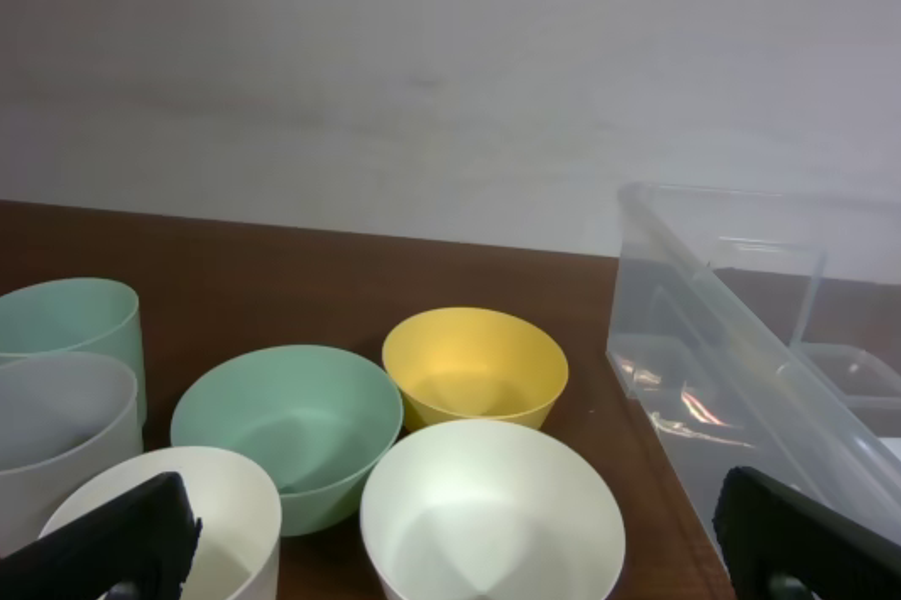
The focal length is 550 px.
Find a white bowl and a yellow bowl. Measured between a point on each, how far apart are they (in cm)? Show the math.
White bowl: pixel (496, 529), depth: about 28.7 cm
Yellow bowl: pixel (477, 365), depth: about 40.9 cm
Difference across the image: about 7.3 cm
Depth difference = 40.9 - 28.7 = 12.2 cm
Total distance = sqrt(difference across the image^2 + depth difference^2) = sqrt(7.3^2 + 12.2^2) = 14.2 cm
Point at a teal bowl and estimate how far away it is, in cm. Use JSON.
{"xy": [296, 406], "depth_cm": 34.8}
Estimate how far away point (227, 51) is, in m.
0.53
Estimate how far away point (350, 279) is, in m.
0.53
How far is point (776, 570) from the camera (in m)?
0.08
